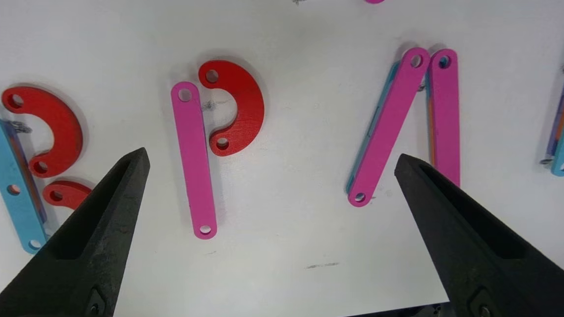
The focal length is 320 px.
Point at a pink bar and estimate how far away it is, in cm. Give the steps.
Pixel: (194, 159)
Endpoints: (183, 82), (208, 239)
Span in pixels = sqrt((208 - 183)^2 + (239 - 82)^2) = 159 px
Real span: about 12.9 cm
Depth = focal length * real span / span in pixels = 320 * 12.9 / 159 = 26.0 cm
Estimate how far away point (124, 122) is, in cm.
23.9
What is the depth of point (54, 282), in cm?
6.9
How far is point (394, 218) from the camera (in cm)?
29.4
